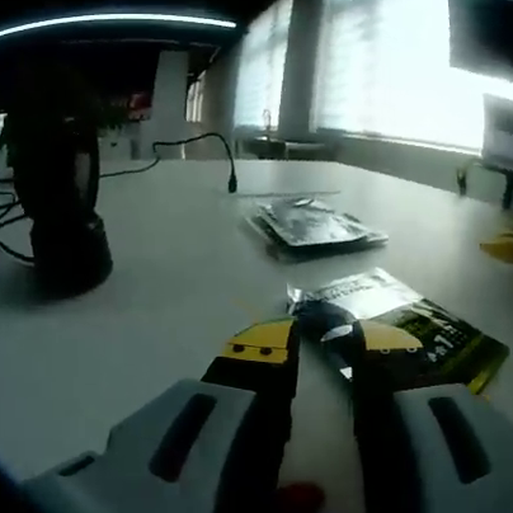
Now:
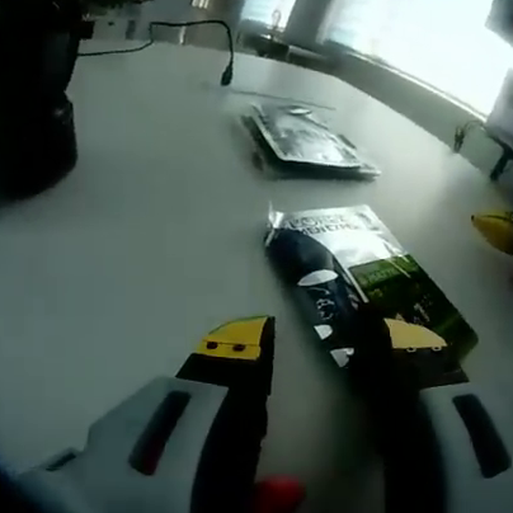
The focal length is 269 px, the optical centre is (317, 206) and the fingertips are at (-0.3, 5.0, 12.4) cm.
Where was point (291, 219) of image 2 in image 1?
[309, 292]
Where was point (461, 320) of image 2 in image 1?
[487, 339]
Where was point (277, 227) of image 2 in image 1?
[297, 301]
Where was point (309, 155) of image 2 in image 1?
[317, 237]
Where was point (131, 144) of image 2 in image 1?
[157, 251]
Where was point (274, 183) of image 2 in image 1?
[290, 267]
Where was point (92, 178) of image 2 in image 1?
[126, 281]
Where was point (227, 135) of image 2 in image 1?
[241, 234]
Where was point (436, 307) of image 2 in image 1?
[458, 335]
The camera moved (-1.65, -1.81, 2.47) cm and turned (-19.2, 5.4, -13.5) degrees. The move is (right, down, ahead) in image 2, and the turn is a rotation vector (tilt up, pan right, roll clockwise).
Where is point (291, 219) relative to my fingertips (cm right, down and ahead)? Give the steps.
Same point in image 1: (309, 292)
Lens distortion: too large to triangulate
Depth by eye ≈ 20.7 cm
Right of the camera = (x - centre x) × depth / focal length = (291 - 317) × 20.7 / 269 = -2.0 cm
Down from the camera = (y - centre y) × depth / focal length = (219 - 206) × 20.7 / 269 = 1.0 cm
From the fingertips = (right, down, depth) - fingertips = (-2.0, 1.0, 20.7) - (-0.3, 5.0, 12.4) = (-1.7, -4.0, 8.3) cm
Between the fingers? no
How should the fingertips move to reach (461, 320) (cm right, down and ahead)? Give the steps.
Same point in image 1: (487, 339)
Lens distortion: too large to triangulate
Depth by eye ≈ 16.9 cm
Right of the camera ≈ 11.0 cm
Down from the camera ≈ 8.6 cm
From the fingertips = (right, down, depth) - fingertips = (11.0, 8.6, 16.9) - (-0.3, 5.0, 12.4) = (11.3, 3.6, 4.5) cm
Between the fingers? no
